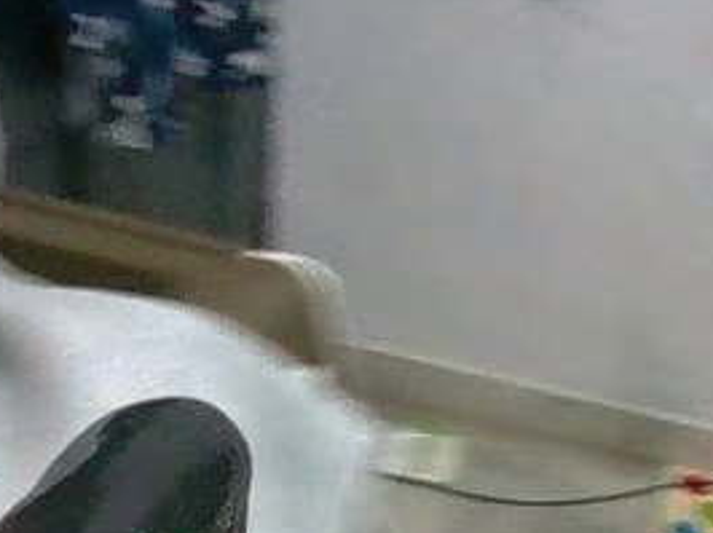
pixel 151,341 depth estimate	12 in
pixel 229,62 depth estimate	48 in
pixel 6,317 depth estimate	12 in
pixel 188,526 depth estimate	3 in
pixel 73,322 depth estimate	12 in
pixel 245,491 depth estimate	4 in
